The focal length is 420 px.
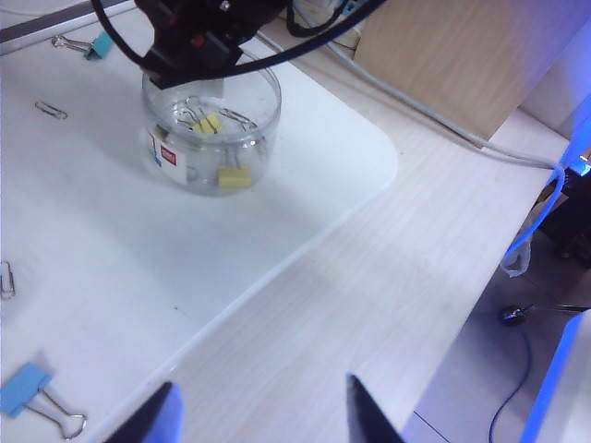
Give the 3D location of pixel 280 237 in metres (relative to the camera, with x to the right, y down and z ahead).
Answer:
(-0.018, 0.012, 0.323)

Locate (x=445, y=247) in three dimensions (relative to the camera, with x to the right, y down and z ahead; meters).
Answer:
(0.144, 0.025, 0.425)

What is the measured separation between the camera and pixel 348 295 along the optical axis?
0.373 metres

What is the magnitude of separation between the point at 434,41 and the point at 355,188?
22.6cm

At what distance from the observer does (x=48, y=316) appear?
0.257 meters

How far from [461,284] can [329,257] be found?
13.2 centimetres

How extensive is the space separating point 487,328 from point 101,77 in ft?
4.014

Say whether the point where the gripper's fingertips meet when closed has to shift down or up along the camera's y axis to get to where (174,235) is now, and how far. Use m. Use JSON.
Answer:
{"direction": "up", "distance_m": 0.028}

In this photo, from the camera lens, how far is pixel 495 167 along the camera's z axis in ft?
1.657

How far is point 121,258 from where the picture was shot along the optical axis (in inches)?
11.26

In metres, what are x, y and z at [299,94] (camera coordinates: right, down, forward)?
(-0.004, -0.125, 0.410)

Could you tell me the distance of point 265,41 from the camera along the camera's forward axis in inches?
20.15

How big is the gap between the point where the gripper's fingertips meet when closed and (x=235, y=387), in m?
0.238

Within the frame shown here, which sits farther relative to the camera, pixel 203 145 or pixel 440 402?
pixel 440 402

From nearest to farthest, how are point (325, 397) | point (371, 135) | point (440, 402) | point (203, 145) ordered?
1. point (203, 145)
2. point (325, 397)
3. point (371, 135)
4. point (440, 402)

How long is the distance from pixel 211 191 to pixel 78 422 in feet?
0.573

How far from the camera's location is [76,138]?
1.079 feet

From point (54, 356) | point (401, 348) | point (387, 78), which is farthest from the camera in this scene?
point (387, 78)

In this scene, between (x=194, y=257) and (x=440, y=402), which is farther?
(x=440, y=402)

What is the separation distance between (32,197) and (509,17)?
44.7 cm

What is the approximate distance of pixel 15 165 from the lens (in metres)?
0.306

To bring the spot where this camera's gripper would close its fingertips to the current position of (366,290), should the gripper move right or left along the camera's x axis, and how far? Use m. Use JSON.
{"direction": "right", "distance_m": 0.066}

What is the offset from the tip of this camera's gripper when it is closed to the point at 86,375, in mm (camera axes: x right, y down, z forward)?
(-117, 51, 151)

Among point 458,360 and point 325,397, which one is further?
point 458,360

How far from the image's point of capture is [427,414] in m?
1.085

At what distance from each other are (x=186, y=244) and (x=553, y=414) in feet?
1.058

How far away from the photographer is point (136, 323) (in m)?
0.266
